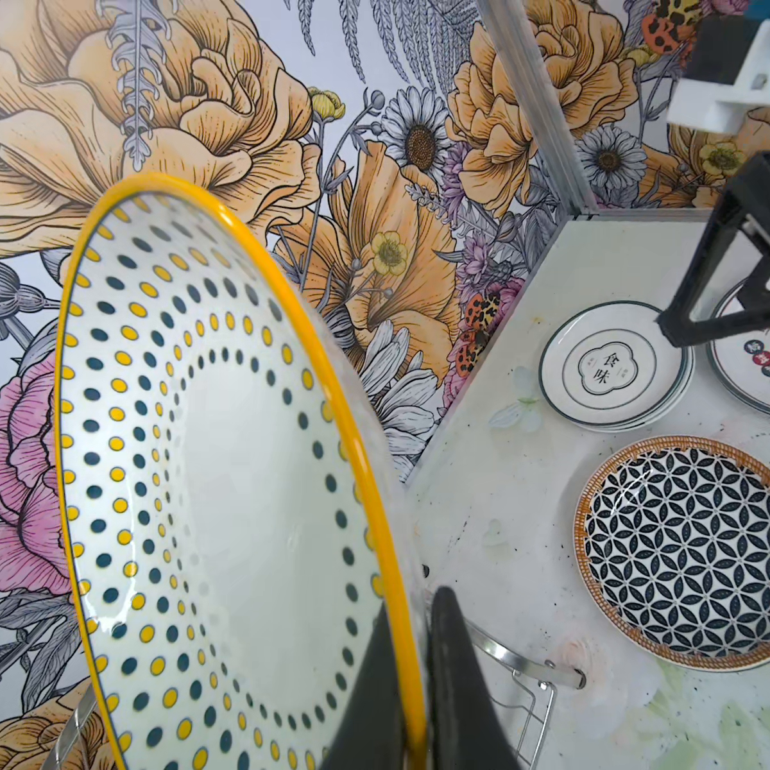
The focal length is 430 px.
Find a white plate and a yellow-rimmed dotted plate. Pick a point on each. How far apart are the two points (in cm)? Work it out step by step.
White plate: at (612, 370), depth ≈ 57.2 cm
Yellow-rimmed dotted plate: at (227, 469), depth ≈ 16.5 cm
Offset across the image ≈ 32.9 cm
Depth offset = 57.2 − 16.5 = 40.7 cm
Distance = √(offset across the image² + depth offset²) = √(32.9² + 40.7²) = 52.3 cm
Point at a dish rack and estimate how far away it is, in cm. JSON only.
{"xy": [544, 675], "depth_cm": 38.2}
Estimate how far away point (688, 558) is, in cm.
43.2
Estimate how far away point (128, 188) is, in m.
0.122
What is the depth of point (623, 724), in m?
0.411
